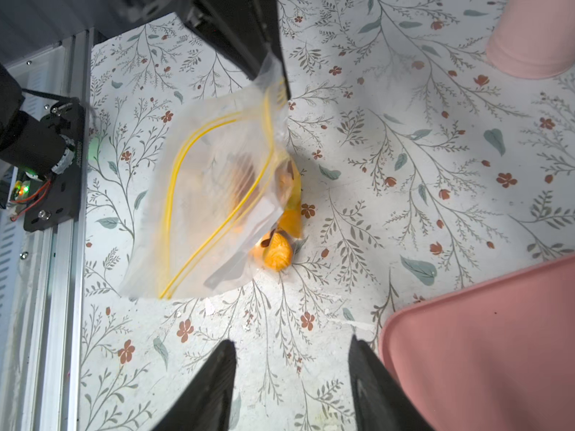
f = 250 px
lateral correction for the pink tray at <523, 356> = right
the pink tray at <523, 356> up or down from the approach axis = down
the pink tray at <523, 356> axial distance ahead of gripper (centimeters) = 6.3
